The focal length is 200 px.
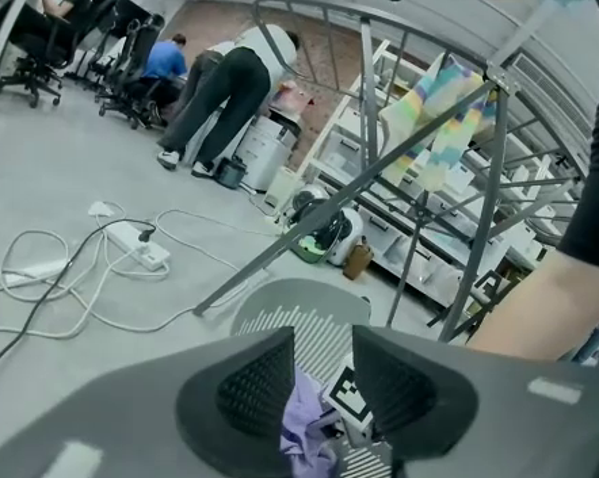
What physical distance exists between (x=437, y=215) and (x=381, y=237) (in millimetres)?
1223

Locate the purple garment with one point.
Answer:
[309, 436]

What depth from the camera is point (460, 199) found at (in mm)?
1392

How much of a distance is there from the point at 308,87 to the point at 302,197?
1703 mm

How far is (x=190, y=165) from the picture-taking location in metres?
1.699

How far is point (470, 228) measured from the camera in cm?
135.9

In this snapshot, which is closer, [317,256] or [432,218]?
[432,218]

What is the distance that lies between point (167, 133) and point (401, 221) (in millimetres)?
2019

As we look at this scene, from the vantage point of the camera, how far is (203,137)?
5.516 feet

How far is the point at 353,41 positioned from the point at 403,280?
295.1 cm

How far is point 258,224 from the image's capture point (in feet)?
4.502

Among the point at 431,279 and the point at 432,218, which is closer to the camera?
the point at 432,218

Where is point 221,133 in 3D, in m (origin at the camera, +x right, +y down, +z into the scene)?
(-0.617, -0.803, 1.439)

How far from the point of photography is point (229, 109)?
4.494 feet

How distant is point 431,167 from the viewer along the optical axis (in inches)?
14.49

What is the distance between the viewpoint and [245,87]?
1.280 m

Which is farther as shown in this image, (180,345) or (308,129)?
(308,129)

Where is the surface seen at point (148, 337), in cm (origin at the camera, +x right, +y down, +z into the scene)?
(-33.4, 21.7, 38.3)
